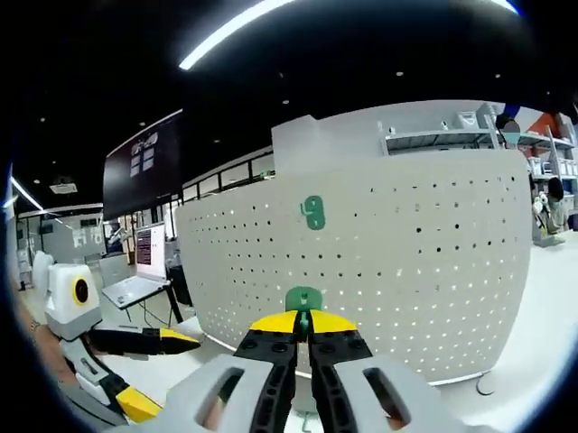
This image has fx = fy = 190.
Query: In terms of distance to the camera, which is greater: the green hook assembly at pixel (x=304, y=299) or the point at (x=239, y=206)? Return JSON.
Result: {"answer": "point at (x=239, y=206)"}
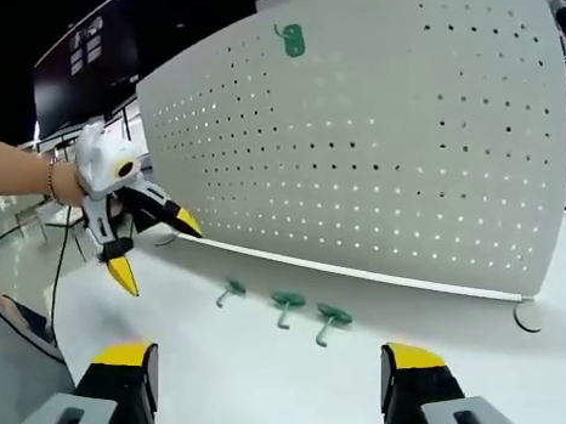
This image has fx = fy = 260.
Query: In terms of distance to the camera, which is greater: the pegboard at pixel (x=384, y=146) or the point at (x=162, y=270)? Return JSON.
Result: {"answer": "point at (x=162, y=270)"}
